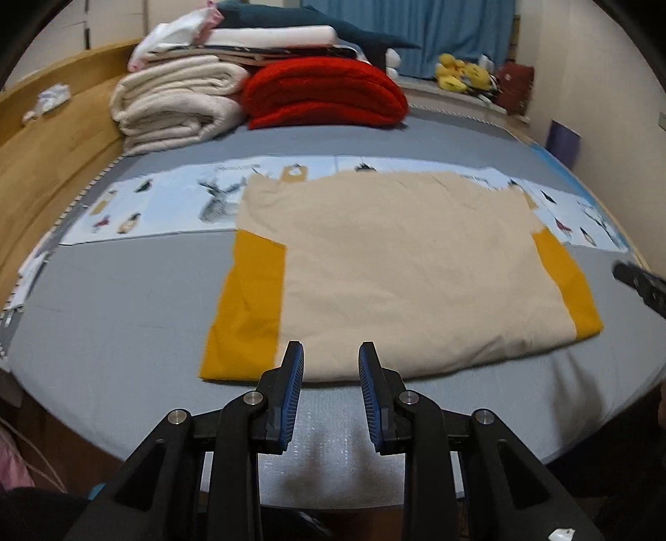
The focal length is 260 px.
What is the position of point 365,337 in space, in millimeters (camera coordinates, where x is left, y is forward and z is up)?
(-35, 249, -55)

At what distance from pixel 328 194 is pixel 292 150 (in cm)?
33.6

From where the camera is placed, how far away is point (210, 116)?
2.146ft

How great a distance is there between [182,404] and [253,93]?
86.2 centimetres

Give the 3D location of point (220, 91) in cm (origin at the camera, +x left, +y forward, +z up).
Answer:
(38.3, 64.3, 66.3)

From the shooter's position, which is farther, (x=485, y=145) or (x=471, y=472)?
(x=485, y=145)

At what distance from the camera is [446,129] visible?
34.33 inches

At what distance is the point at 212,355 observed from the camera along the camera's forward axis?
25.0cm

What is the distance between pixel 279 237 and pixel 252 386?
0.641 ft

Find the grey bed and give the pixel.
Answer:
(104, 316)

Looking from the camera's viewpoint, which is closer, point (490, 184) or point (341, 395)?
point (341, 395)

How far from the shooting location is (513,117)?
3.305ft

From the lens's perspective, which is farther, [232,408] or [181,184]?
[181,184]

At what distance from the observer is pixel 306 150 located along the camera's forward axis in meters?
0.64

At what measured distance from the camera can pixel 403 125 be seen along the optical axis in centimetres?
83.1

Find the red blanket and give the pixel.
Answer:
(325,94)

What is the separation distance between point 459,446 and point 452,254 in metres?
0.29

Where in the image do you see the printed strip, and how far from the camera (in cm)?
(167, 200), 48.8 cm

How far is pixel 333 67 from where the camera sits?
0.59m

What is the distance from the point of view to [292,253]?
0.32 m
